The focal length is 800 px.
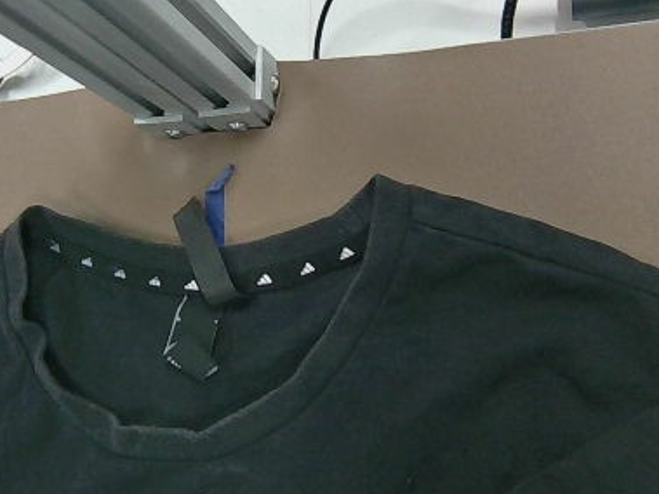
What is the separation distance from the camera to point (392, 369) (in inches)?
13.31

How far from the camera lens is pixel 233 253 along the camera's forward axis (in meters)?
0.36

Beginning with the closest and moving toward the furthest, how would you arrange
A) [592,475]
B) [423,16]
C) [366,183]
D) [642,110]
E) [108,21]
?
[108,21], [592,475], [642,110], [366,183], [423,16]

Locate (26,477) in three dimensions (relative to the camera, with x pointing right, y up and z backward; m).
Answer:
(-0.144, -0.110, -0.380)

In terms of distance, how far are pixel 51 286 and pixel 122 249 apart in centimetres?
4.3

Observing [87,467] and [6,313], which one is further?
[6,313]

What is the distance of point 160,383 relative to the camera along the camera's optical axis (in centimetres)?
36.7

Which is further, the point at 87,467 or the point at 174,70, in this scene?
the point at 87,467

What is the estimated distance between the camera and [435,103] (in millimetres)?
355

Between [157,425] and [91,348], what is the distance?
2.02 inches

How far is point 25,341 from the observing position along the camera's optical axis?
0.39 meters

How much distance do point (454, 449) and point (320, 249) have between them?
0.10 meters

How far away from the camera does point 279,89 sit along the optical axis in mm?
372

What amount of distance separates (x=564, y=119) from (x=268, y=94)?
0.420 feet

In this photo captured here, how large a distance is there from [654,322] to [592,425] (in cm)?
4.5

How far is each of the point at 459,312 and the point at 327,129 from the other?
0.10 m

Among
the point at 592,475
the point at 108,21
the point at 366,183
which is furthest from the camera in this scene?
the point at 366,183

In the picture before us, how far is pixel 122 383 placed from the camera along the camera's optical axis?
37.3 cm

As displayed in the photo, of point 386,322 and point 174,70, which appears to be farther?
point 386,322

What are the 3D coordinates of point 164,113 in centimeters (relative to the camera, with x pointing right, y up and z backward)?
(-7.6, 6.1, -36.4)

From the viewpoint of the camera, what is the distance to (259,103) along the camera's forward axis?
0.36 m

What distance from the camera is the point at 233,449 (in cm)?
35.0

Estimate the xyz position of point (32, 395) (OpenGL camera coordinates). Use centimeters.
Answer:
(-14.4, -7.2, -38.5)
